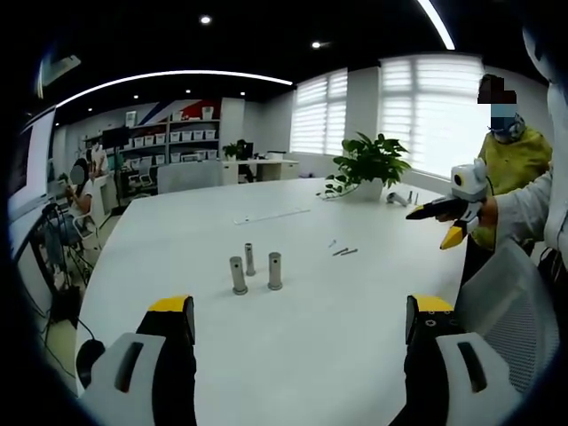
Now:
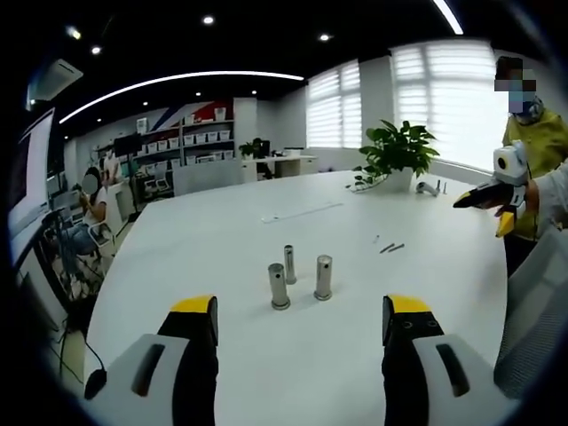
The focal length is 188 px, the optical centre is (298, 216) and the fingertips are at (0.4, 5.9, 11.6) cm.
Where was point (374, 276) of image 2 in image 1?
[322, 274]
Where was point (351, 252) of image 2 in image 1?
[306, 253]
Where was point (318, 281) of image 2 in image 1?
[270, 274]
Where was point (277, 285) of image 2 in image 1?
[236, 273]
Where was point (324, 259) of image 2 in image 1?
[274, 255]
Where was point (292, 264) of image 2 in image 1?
[251, 260]
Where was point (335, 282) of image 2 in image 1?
[286, 276]
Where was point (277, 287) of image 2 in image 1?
[236, 276]
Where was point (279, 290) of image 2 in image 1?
[238, 278]
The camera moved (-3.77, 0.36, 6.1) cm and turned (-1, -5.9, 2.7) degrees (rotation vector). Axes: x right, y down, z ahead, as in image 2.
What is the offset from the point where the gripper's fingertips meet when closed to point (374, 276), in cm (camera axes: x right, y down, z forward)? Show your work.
In image 1: (322, 274)
Lens distortion: too large to triangulate
Estimated depth ~ 28.2 cm
Right of the camera ~ 12.6 cm
Down from the camera ~ 10.0 cm
From the fingertips = (right, down, depth) - fingertips = (12.6, 10.0, 28.2) - (0.4, 5.9, 11.6) = (12.2, 4.1, 16.6) cm
Between the fingers? no
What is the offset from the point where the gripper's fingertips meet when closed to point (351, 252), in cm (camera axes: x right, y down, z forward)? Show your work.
In image 1: (306, 253)
Lens distortion: too large to triangulate
Estimated depth ~ 35.6 cm
Right of the camera ~ 10.6 cm
Down from the camera ~ 7.2 cm
From the fingertips = (right, down, depth) - fingertips = (10.6, 7.2, 35.6) - (0.4, 5.9, 11.6) = (10.2, 1.3, 24.0) cm
Between the fingers? no
